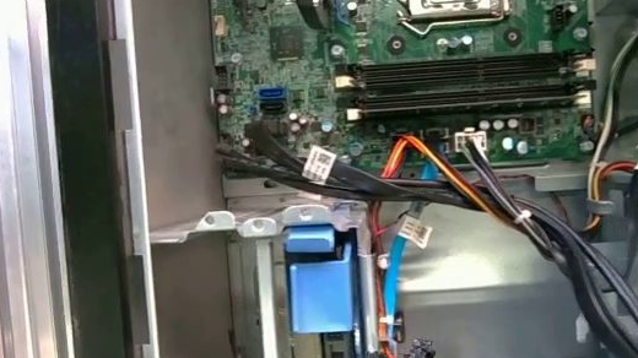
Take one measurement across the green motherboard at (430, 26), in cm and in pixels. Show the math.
Real size ~ 24.6 cm
Edge pixels: (212, 26), (589, 26)
Size in pixels = 589 - 212 = 377 px
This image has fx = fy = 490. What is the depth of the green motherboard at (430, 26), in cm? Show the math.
Distance from the camera = focal length * real size / size in pixels = 490 * 24.6 / 377 = 32.0 cm
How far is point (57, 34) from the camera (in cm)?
16.4
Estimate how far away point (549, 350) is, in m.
0.339
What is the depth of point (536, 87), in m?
0.307
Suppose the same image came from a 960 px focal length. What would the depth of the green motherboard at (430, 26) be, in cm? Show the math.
Distance from the camera = focal length * real size / size in pixels = 960 * 24.6 / 377 = 62.6 cm
